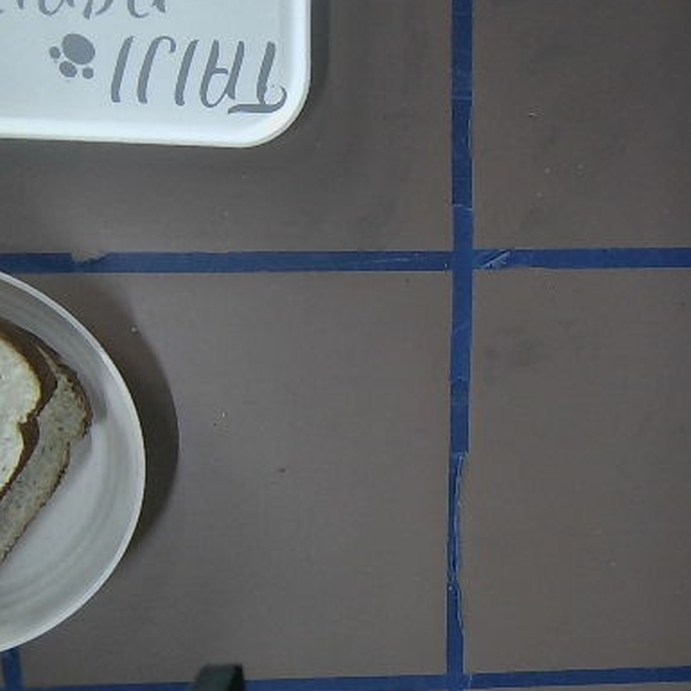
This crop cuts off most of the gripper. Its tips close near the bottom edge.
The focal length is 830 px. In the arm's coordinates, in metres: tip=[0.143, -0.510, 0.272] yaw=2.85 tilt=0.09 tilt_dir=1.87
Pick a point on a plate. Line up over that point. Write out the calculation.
Plate: at (67, 553)
Going straight down, the gripper lands at: (428, 391)
Gap right in the picture ≈ -0.187 m
Gap up in the picture ≈ -0.075 m
Picture right, in the arm's axes = (cos(yaw), sin(yaw)) = (cos(2.85), sin(2.85)) = (-0.958, 0.287)
Picture up, in the arm's axes = (-sin(yaw), cos(yaw)) = (-0.287, -0.958)
Move = gap right × picture right + gap up × picture up = -0.187 × (-0.958, 0.287) + (-0.075) × (-0.287, -0.958) = (0.201, 0.018) m
Target = tip + move = (0.143, -0.510) + (0.201, 0.018) = (0.344, -0.492) m
Distance to move = √(0.201² + 0.018²) = 0.202 m
Lined up before moving (within 0.02 m)? 0.202 ≥ 0.02, so no
